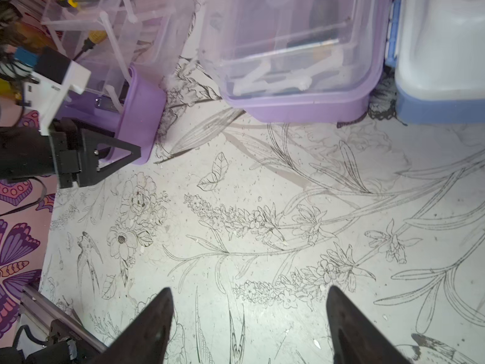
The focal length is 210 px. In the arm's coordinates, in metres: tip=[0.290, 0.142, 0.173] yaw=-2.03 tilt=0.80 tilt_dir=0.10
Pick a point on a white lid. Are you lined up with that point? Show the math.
White lid: pixel (470, 64)
Spot straight below the gripper: (319, 254)
Offset right in the image ≈ 0.113 m
Offset up in the image ≈ 0.122 m
Image right, in the arm's axes = (cos(yaw), sin(yaw)) = (cos(-2.03), sin(-2.03)) = (-0.443, -0.896)
Image up, in the arm's axes = (-sin(yaw), cos(yaw)) = (0.896, -0.443)
Move = offset right × image right + offset up × image up = 0.113 × (-0.443, -0.896) + 0.122 × (0.896, -0.443) = (0.059, -0.155) m
Target = tip + move = (0.290, 0.142) + (0.059, -0.155) = (0.349, -0.013) m
Distance to move = √(0.059² + (-0.155)²) = 0.166 m
Lined up (within 0.02 m)? 0.166 ≥ 0.02, so no
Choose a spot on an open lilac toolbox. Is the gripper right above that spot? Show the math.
Open lilac toolbox: pixel (142, 105)
Spot straight below the gripper: (319, 254)
Offset right in the image ≈ -0.271 m
Offset up in the image ≈ 0.215 m
Image right, in the arm's axes = (cos(yaw), sin(yaw)) = (cos(-2.03), sin(-2.03)) = (-0.443, -0.896)
Image up, in the arm's axes = (-sin(yaw), cos(yaw)) = (0.896, -0.443)
Move = offset right × image right + offset up × image up = -0.271 × (-0.443, -0.896) + 0.215 × (0.896, -0.443) = (0.313, 0.148) m
Target = tip + move = (0.290, 0.142) + (0.313, 0.148) = (0.603, 0.290) m
Distance to move = √(0.313² + 0.148²) = 0.346 m
Lined up (within 0.02 m)? 0.346 ≥ 0.02, so no
